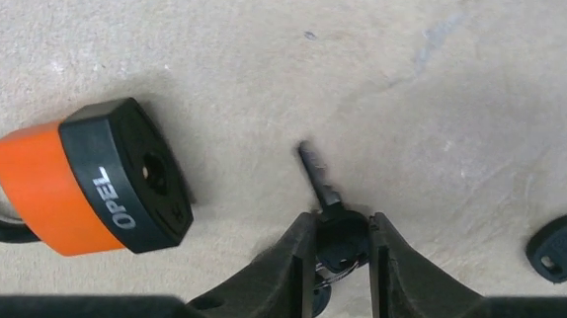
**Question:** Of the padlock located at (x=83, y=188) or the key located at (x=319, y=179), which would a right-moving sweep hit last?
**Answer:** the key

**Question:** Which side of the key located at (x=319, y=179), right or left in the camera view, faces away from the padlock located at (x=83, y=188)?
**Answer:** right

